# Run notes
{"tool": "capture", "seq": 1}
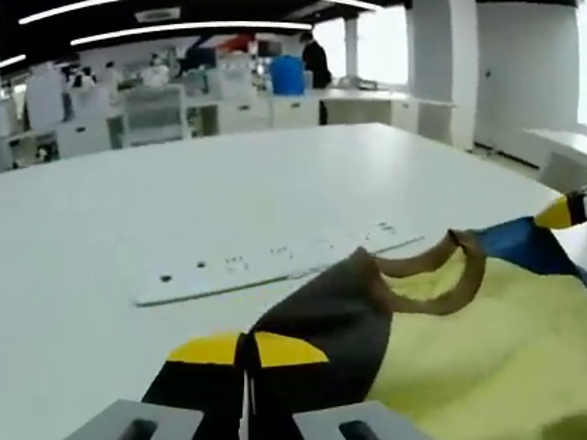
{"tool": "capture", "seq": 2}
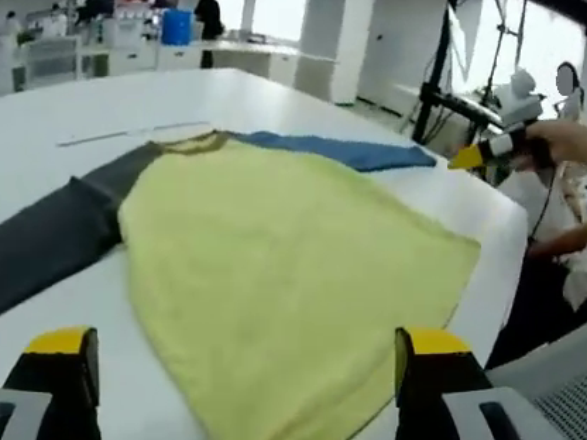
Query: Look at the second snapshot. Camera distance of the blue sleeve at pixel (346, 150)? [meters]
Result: The estimated depth of the blue sleeve at pixel (346, 150) from the camera is 0.54m.
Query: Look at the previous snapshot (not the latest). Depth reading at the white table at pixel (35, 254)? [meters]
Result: The white table at pixel (35, 254) lies at roughly 0.24m from the camera.
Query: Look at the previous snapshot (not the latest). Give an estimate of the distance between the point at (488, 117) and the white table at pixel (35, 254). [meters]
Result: Straight-line distance, the point at (488, 117) to the white table at pixel (35, 254): 5.36m.
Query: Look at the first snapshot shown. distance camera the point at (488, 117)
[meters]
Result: The estimated depth of the point at (488, 117) from the camera is 3.92m.
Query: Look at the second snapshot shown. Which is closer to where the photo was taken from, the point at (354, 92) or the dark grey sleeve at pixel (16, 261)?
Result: In the depth comparison of the point at (354, 92) and the dark grey sleeve at pixel (16, 261), the closer one is the dark grey sleeve at pixel (16, 261).
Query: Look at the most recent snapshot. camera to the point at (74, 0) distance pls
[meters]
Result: The distance between the camera and the point at (74, 0) comes out to 3.55m.
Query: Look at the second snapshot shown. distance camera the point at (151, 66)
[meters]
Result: Measured from the camera, the point at (151, 66) is 1.97m away.
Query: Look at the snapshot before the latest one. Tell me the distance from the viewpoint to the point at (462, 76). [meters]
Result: From the lens, the point at (462, 76) is about 3.42m away.
